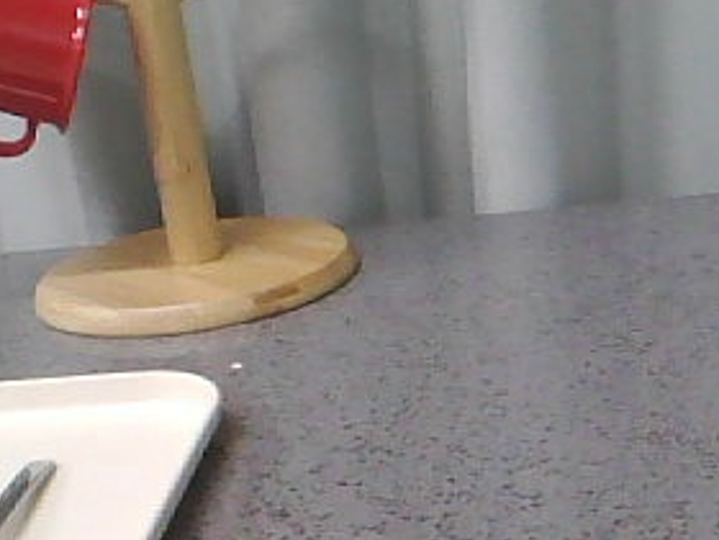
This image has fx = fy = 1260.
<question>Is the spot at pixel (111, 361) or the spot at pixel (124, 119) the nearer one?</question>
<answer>The spot at pixel (111, 361)</answer>
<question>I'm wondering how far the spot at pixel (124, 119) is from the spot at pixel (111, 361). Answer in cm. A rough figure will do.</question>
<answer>21 cm</answer>
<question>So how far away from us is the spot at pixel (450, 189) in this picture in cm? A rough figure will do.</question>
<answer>67 cm</answer>
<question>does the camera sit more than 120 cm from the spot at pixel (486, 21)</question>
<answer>No</answer>
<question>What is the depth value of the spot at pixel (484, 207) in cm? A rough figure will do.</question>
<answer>67 cm</answer>
